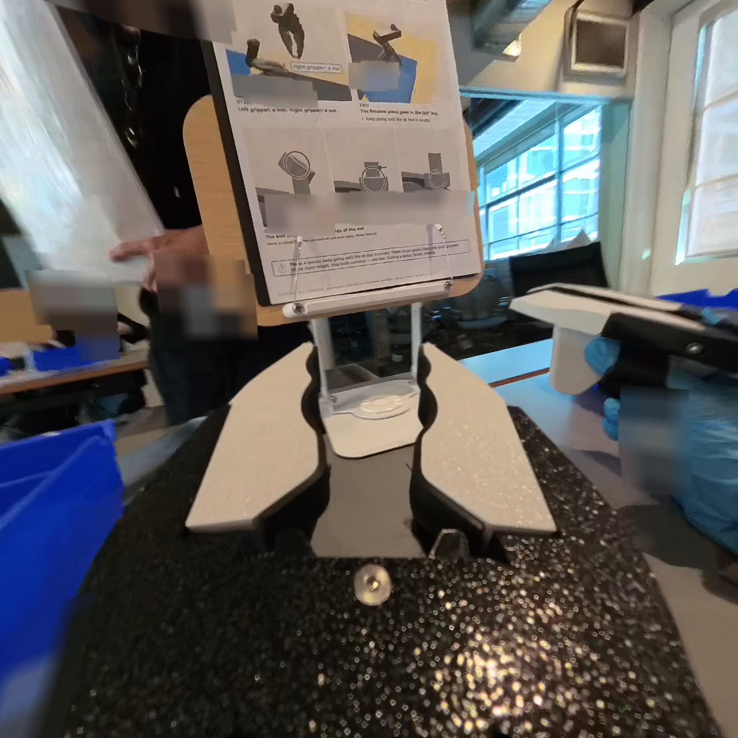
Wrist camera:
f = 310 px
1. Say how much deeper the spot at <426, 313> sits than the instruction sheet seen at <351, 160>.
Around 2.88 m
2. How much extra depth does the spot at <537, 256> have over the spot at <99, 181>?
Around 1.25 m
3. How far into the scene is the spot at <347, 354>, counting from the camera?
Around 4.21 m
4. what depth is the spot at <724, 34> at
Around 2.74 m
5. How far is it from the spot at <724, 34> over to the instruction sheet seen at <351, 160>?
Around 4.80 m
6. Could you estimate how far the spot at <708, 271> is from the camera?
Around 3.06 m
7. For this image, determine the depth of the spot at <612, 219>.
Around 3.51 m
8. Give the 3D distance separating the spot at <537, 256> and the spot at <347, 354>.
Around 2.95 m
